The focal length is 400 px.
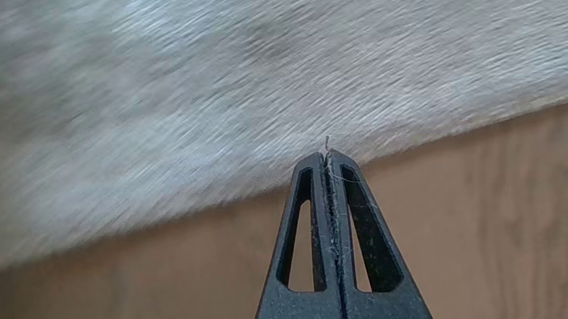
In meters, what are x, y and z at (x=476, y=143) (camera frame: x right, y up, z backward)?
(0.201, 0.017, -0.417)

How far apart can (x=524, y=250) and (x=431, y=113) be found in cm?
18.1

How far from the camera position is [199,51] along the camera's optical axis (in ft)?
1.33

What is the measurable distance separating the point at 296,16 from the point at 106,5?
0.609 ft

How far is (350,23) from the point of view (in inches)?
15.97

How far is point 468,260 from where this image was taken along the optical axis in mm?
421

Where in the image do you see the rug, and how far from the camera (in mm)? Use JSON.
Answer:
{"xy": [203, 80], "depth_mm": 407}

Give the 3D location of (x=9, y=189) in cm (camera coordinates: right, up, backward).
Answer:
(-27.9, -3.1, -41.1)

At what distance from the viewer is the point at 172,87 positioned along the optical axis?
1.336 feet

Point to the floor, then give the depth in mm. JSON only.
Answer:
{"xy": [515, 235], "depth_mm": 420}

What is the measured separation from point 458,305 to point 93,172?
40.8 cm

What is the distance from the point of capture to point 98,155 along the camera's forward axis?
410mm

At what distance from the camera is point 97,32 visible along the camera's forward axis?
40.4 cm

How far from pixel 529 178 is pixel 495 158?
0.144 ft

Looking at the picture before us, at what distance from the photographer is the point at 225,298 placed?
16.81 inches

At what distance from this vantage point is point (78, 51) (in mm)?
405
